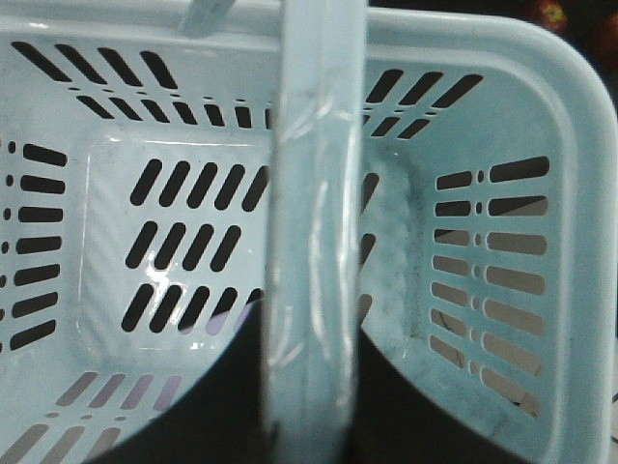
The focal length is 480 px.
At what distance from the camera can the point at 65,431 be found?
0.232 metres

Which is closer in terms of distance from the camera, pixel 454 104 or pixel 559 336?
pixel 559 336

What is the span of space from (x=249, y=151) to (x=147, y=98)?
82mm

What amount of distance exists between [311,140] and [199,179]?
0.237 meters

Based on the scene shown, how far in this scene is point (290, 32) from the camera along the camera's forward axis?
0.077 meters

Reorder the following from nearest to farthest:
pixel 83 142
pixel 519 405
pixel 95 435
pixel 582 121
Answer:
pixel 582 121 < pixel 519 405 < pixel 95 435 < pixel 83 142

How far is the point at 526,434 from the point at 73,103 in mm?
264

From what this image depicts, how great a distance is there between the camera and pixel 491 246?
0.235 m

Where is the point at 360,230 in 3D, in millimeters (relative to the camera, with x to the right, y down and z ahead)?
(41, 11, 312)

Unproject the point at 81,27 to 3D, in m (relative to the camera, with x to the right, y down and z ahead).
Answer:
(-0.078, -0.067, 0.173)

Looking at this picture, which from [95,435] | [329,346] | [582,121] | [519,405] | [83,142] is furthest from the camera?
[83,142]

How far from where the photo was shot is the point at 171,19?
167mm

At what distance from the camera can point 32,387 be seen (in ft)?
0.831

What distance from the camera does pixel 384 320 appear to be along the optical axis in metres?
0.311

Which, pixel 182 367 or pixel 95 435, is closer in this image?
pixel 95 435

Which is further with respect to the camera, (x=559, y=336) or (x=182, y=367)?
(x=182, y=367)

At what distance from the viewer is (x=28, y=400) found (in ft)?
0.809

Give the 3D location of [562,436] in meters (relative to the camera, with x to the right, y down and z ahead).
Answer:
(0.097, 0.082, 0.176)

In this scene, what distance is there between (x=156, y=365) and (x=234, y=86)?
184mm

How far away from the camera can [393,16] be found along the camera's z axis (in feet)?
0.534

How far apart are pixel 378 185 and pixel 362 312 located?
0.275ft

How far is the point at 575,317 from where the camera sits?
172 mm
